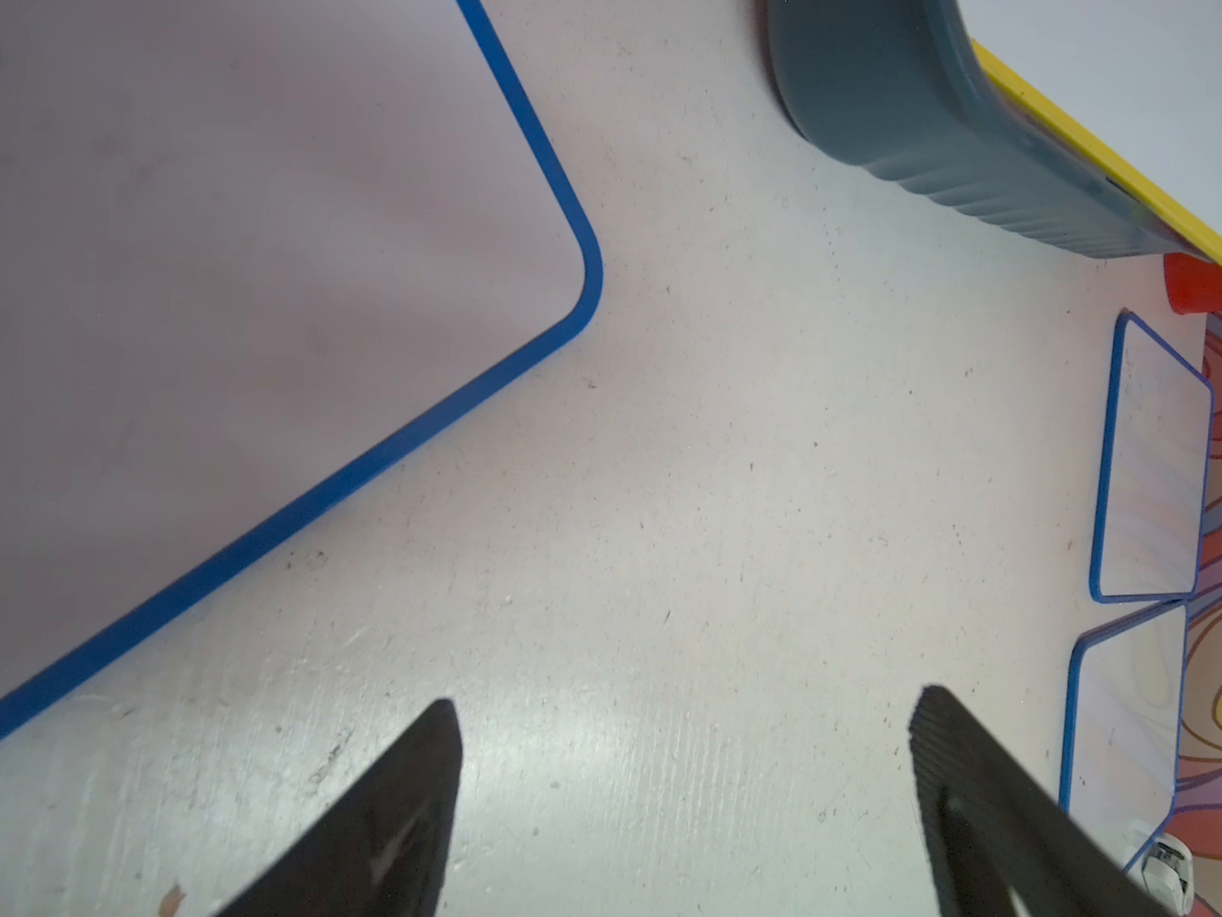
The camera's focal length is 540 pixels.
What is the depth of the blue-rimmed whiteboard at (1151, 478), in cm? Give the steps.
Actual size ~ 21.0 cm
Edge pixels: (1141, 599), (1164, 341)
Apparent size = sqrt((1164 - 1141)**2 + (599 - 341)**2) = 259 px
Depth = focal length * actual size / apparent size = 540 * 21.0 / 259 = 43.8 cm
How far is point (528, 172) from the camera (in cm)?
14.5
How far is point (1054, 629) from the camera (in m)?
0.366
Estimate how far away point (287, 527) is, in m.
0.118
